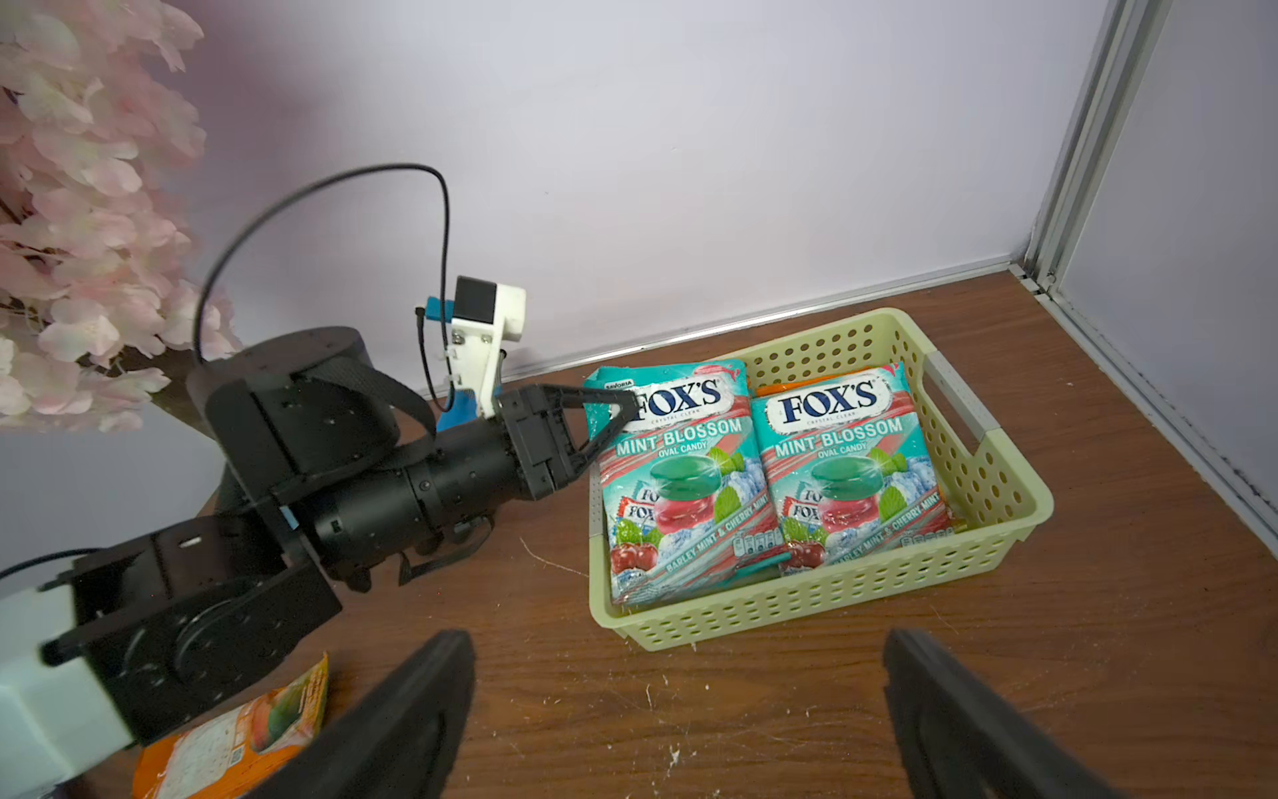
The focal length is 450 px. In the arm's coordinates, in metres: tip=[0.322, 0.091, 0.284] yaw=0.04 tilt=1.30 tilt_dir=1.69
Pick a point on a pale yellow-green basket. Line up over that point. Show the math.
Pale yellow-green basket: at (830, 603)
Spot straight below the gripper: below the picture
Gap right in the picture ≈ 0.059 m
Gap up in the picture ≈ 0.114 m
Picture right, in the arm's axes = (cos(yaw), sin(yaw)) = (cos(0.04), sin(0.04)) = (0.999, 0.040)
Picture up, in the arm's axes = (-sin(yaw), cos(yaw)) = (-0.040, 0.999)
Move = gap right × picture right + gap up × picture up = 0.059 × (0.999, 0.040) + 0.114 × (-0.040, 0.999) = (0.054, 0.116) m
Target = tip + move = (0.322, 0.091) + (0.054, 0.116) = (0.376, 0.207) m
Distance to move = √(0.054² + 0.116²) = 0.128 m
Lined up to begin with (within 0.02 m)? 0.128 ≥ 0.02, so no
